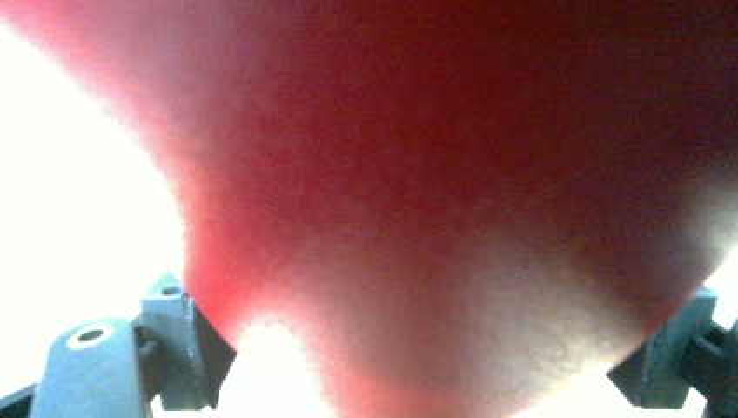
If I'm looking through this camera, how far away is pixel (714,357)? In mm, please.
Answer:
Roughly 67 millimetres.
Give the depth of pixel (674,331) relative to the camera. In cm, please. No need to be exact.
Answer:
7 centimetres.
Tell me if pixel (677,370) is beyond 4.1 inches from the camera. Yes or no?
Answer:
no
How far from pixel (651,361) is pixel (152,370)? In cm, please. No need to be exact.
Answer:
The distance is about 10 centimetres.
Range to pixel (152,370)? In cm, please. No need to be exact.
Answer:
Maybe 7 centimetres.
